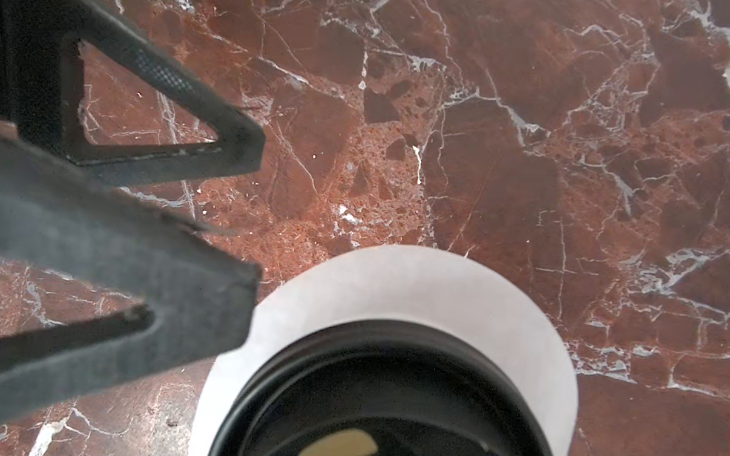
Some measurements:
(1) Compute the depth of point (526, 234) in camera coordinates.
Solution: Estimated at 29.2 cm.
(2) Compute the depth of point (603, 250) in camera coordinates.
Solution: Estimated at 28.8 cm.
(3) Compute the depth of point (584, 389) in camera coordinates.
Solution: Estimated at 27.4 cm.
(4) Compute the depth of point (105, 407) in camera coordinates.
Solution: Estimated at 28.8 cm.
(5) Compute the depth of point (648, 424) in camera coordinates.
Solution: Estimated at 26.8 cm.
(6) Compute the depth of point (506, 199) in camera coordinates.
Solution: Estimated at 29.7 cm.
